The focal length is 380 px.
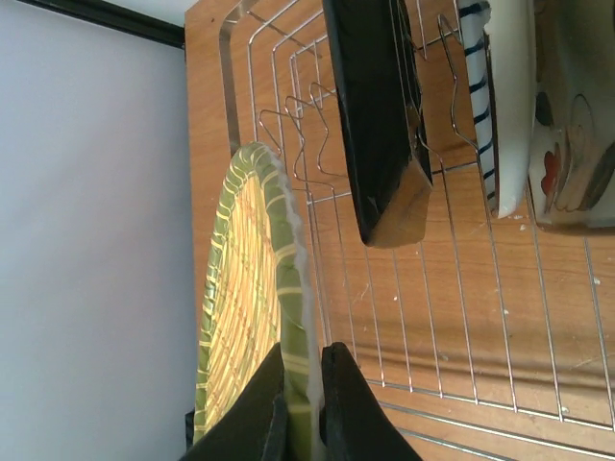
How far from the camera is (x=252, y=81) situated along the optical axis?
0.516m

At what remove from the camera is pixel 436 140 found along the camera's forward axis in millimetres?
340

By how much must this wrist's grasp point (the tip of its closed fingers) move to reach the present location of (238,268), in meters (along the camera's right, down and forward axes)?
(-0.033, -0.014, 0.079)

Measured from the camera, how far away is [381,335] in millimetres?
396

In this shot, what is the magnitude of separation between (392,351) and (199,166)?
43.9cm

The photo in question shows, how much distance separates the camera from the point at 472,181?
1.052ft

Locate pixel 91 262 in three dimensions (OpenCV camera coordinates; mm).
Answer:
(-358, 56, 620)

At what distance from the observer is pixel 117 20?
630 millimetres

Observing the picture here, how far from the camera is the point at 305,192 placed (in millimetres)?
463

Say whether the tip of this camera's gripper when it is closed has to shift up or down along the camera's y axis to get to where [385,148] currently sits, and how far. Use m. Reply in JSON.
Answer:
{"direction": "up", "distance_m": 0.064}

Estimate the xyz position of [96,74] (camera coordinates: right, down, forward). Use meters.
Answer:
(-0.354, -0.259, 0.625)

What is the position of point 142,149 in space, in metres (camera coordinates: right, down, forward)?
(-0.299, -0.144, 0.679)

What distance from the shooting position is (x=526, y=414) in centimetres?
30.1

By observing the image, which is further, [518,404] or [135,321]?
[135,321]

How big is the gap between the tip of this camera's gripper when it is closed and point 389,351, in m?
0.321

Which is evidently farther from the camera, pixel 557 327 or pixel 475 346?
pixel 475 346

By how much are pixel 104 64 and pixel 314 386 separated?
73.2 cm

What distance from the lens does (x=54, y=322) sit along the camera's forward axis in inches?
22.90

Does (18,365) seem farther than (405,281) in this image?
Yes

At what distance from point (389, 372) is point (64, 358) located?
0.516 m

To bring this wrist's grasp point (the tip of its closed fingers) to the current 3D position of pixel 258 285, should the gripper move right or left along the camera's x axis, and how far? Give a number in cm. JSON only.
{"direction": "left", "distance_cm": 2.1}

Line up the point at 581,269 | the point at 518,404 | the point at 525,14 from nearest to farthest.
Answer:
the point at 525,14
the point at 581,269
the point at 518,404

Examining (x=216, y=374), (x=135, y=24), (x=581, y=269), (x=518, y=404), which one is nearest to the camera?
(x=216, y=374)

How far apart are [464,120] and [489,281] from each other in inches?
5.49

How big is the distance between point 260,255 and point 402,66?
108 mm

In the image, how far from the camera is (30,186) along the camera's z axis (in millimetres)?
561

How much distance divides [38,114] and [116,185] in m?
0.151
